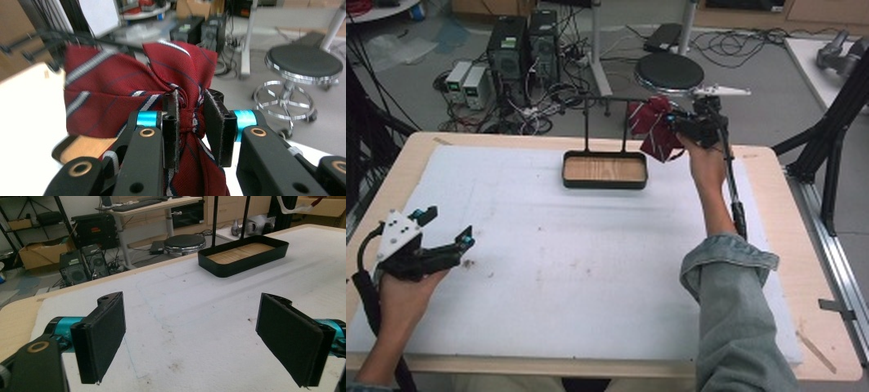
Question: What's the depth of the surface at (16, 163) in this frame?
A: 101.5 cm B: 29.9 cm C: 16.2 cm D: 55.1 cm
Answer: B

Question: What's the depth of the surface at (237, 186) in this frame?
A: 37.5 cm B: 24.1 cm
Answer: B

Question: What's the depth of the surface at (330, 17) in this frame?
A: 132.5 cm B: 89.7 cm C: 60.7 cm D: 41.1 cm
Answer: A

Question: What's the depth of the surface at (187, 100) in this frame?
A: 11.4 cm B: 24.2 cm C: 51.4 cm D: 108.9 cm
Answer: A

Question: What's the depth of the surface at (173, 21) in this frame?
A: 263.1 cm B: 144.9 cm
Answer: A

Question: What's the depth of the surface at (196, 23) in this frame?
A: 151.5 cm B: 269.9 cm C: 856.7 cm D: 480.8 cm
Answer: A

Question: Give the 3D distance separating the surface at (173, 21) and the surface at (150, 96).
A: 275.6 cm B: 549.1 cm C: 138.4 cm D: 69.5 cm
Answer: A

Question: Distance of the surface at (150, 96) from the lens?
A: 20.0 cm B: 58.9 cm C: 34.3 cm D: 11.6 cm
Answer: D

